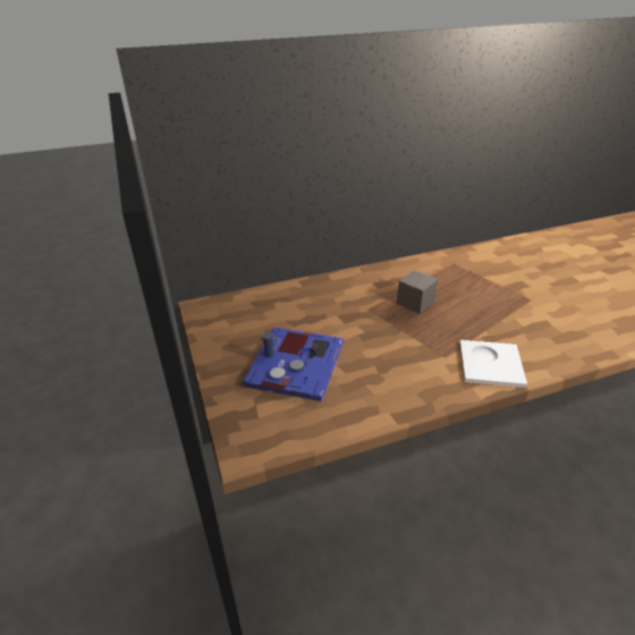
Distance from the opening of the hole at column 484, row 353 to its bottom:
9mm
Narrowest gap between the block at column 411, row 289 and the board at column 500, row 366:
118mm
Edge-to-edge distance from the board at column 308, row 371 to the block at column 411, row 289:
181mm
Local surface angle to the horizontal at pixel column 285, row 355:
1 degree
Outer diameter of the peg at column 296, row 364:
25mm
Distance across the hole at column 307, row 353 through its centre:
33mm
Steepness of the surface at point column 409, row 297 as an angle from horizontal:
90 degrees
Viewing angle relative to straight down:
54 degrees
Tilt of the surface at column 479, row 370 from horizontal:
0 degrees
